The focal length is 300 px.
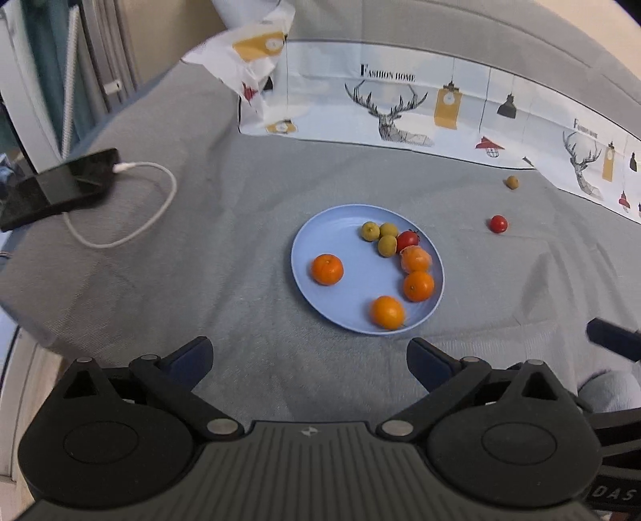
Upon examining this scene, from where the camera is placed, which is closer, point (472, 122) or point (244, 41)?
point (244, 41)

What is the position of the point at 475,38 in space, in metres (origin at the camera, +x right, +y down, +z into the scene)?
(0.364, -0.513, 0.441)

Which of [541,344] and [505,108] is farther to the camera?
[505,108]

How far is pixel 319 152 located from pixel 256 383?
0.411 meters

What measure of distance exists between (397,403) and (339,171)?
1.230 feet

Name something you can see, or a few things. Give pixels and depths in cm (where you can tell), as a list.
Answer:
- red tomato (407, 239): 38.2 cm
- light blue plate (305, 257): 37.0 cm
- looped white cable (162, 210)
- black phone (60, 181)
- small yellow-brown fruit (512, 183): 49.5 cm

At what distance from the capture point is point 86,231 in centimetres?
20.6

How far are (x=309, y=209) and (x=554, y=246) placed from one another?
1.508ft

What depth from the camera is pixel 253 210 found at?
42.7cm

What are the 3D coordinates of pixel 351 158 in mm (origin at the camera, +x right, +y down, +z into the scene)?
(71, -199, 517)

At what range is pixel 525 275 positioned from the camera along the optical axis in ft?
1.257

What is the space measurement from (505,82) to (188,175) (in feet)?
2.342

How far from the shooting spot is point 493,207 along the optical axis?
469 millimetres

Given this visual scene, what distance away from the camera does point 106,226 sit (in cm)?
21.7

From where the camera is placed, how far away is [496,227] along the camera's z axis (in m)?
0.428

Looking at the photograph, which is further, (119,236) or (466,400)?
(119,236)

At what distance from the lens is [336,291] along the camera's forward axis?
0.354 meters

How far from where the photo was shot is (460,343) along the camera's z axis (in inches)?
12.59
